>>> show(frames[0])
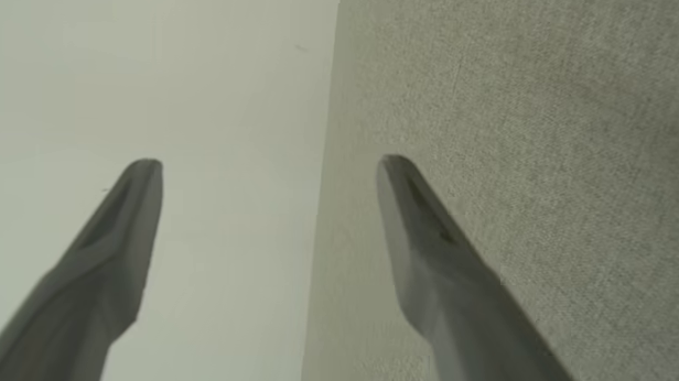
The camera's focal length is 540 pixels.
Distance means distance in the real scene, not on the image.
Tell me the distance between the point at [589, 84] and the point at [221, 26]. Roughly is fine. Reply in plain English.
The distance from the point at [589, 84] to the point at [221, 26] is 0.50 meters.
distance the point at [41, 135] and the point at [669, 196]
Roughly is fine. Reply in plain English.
The distance separating the point at [41, 135] and the point at [669, 196] is roughly 0.65 meters.
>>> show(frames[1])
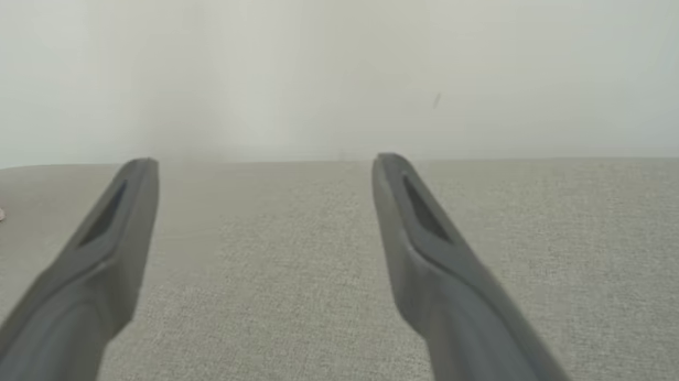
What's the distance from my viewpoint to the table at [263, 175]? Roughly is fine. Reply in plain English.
The depth at the table at [263, 175] is 0.48 meters.
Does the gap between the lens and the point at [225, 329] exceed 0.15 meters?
Yes.
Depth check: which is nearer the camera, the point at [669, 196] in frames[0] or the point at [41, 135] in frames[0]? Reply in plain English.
Looking at the point at [669, 196] in frames[0] and the point at [41, 135] in frames[0], what sits nearer the lens is the point at [669, 196] in frames[0].
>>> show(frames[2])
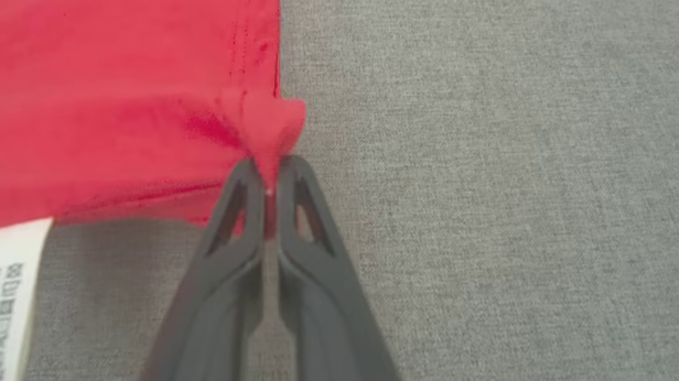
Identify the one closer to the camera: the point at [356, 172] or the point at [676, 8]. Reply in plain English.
Out of the point at [356, 172] and the point at [676, 8], closest to the camera is the point at [356, 172].
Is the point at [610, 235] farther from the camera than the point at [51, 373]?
Yes.
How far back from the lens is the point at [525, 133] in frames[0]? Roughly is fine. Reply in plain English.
The point at [525, 133] in frames[0] sits 0.19 meters from the camera.
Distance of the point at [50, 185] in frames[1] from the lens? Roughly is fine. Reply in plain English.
The point at [50, 185] in frames[1] has a depth from the camera of 0.54 meters.
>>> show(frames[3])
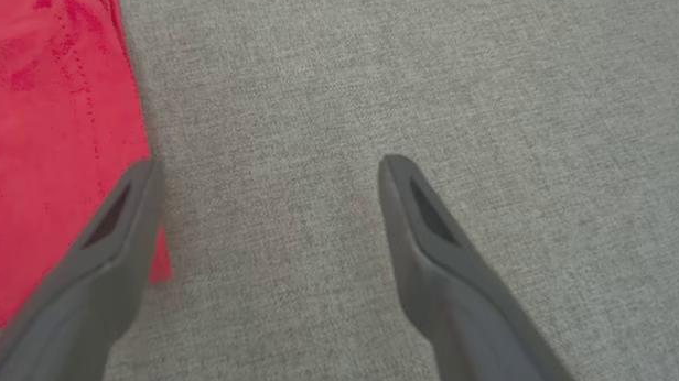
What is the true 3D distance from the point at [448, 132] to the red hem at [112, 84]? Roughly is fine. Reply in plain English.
The straight-line distance between the point at [448, 132] and the red hem at [112, 84] is 0.10 meters.
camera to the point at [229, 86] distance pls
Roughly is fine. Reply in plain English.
The z-distance from the camera to the point at [229, 86] is 0.16 meters.
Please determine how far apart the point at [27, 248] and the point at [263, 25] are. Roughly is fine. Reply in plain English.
In the real scene, the point at [27, 248] and the point at [263, 25] are separated by 0.10 meters, point to point.
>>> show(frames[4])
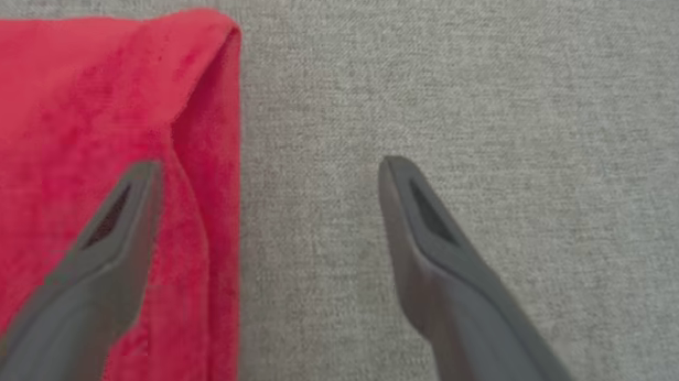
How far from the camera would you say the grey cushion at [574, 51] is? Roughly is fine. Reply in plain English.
The camera sees the grey cushion at [574, 51] at a depth of 0.16 meters.
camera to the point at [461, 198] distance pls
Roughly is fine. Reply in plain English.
From the viewpoint of this photo, the point at [461, 198] is 0.14 meters away.
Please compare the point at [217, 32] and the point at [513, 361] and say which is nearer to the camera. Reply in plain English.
Weighing the point at [217, 32] against the point at [513, 361] for camera distance, the nearer is the point at [513, 361].
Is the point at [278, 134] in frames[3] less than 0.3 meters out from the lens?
Yes.
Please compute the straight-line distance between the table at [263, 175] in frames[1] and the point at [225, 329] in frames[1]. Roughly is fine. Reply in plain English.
The table at [263, 175] in frames[1] and the point at [225, 329] in frames[1] are 0.20 meters apart.
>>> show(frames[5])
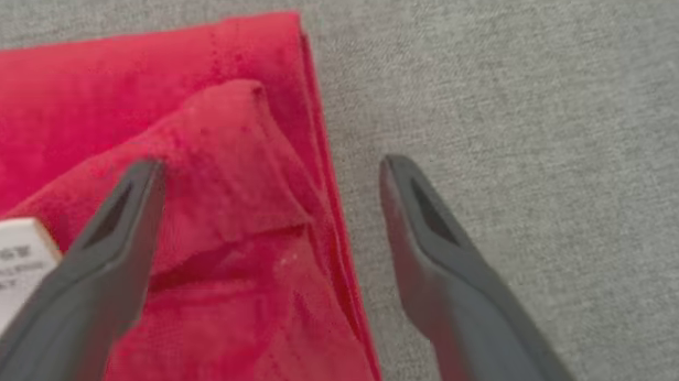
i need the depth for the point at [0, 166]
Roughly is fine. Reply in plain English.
Seen from the camera, the point at [0, 166] lies at a depth of 0.12 meters.
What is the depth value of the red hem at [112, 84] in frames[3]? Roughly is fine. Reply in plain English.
The distance from the camera to the red hem at [112, 84] in frames[3] is 0.15 meters.
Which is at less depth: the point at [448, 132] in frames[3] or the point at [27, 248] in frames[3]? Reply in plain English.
Weighing the point at [448, 132] in frames[3] against the point at [27, 248] in frames[3] for camera distance, the nearer is the point at [27, 248] in frames[3].
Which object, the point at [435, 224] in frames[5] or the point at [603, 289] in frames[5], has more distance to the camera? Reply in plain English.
Measured from the camera, the farther of the point at [435, 224] in frames[5] and the point at [603, 289] in frames[5] is the point at [603, 289] in frames[5].
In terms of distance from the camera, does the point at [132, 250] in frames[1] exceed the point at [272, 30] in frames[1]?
No.
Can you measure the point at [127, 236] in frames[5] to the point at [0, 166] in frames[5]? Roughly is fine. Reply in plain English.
As the crow flies, the point at [127, 236] in frames[5] to the point at [0, 166] in frames[5] is 0.06 meters.
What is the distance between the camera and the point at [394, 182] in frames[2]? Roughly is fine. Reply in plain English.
The photo places the point at [394, 182] in frames[2] at a depth of 0.19 meters.
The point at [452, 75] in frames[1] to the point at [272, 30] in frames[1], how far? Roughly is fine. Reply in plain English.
In the real scene, the point at [452, 75] in frames[1] and the point at [272, 30] in frames[1] are separated by 0.21 meters, point to point.
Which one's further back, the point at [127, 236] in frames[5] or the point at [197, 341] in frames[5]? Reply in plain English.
Of the point at [127, 236] in frames[5] and the point at [197, 341] in frames[5], the more distant from the viewpoint is the point at [197, 341] in frames[5].
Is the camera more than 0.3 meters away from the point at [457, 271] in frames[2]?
No.
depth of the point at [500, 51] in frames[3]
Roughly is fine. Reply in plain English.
The point at [500, 51] in frames[3] has a depth from the camera of 0.18 meters.
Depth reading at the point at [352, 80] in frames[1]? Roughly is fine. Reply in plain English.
Measured from the camera, the point at [352, 80] in frames[1] is 0.62 meters away.
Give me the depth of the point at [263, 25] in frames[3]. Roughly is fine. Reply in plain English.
The distance between the lens and the point at [263, 25] in frames[3] is 0.17 meters.
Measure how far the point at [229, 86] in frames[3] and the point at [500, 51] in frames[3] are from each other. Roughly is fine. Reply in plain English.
Between the point at [229, 86] in frames[3] and the point at [500, 51] in frames[3], the distance is 0.09 meters.
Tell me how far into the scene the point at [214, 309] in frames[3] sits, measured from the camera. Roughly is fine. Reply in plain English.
The distance between the camera and the point at [214, 309] in frames[3] comes out to 0.14 meters.
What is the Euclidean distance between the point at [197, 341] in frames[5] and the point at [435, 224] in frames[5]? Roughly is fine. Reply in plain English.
The straight-line distance between the point at [197, 341] in frames[5] and the point at [435, 224] in frames[5] is 0.06 meters.
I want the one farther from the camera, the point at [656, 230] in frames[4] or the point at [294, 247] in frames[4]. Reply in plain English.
Comparing the point at [294, 247] in frames[4] and the point at [656, 230] in frames[4], the more distant object is the point at [656, 230] in frames[4].
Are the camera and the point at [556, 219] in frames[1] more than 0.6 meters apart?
No.
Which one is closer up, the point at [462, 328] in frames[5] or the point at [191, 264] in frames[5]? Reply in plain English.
For the point at [462, 328] in frames[5] versus the point at [191, 264] in frames[5], closer to the camera is the point at [462, 328] in frames[5].
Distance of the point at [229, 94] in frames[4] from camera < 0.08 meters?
No.
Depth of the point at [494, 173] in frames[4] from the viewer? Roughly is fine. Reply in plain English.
Measured from the camera, the point at [494, 173] in frames[4] is 0.14 meters away.
